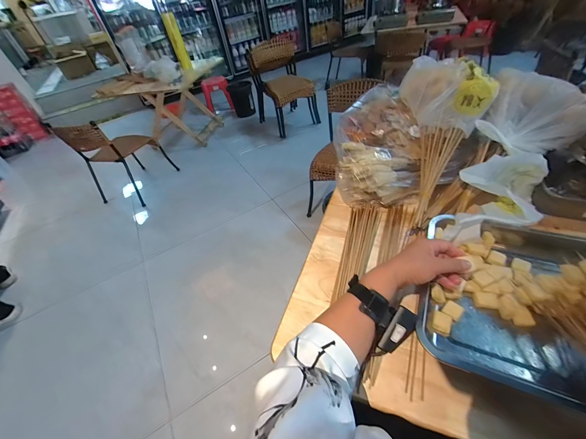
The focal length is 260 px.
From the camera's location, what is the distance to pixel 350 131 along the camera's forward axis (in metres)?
0.646

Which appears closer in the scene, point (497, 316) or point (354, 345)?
point (354, 345)

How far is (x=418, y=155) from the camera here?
0.601 meters

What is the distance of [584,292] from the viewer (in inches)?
13.90

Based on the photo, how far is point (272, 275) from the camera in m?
1.165

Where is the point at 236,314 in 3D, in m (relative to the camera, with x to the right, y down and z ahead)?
(-0.233, 0.394, 1.062)

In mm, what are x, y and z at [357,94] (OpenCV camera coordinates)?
(322, -626, 1281)

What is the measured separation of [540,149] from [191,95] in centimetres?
248.9

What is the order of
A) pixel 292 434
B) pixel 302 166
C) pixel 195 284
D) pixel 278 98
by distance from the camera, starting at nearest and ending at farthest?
pixel 292 434
pixel 195 284
pixel 278 98
pixel 302 166

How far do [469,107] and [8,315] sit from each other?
1960 mm

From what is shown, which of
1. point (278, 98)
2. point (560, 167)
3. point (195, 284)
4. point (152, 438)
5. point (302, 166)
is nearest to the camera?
point (560, 167)

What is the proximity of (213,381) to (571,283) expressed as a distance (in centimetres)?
100.2

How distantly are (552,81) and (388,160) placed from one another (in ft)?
1.251

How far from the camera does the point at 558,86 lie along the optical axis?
545mm

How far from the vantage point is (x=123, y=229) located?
1.613 m

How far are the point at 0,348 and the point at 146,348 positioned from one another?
650mm

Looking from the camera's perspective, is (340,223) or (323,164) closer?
(340,223)

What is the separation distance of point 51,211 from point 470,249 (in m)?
2.564

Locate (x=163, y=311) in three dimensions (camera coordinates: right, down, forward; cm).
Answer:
(-57.4, 40.7, 113.6)

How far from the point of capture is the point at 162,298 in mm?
1185

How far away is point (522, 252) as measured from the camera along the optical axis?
0.480m

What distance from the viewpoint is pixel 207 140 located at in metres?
2.250

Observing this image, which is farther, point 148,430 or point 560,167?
point 148,430
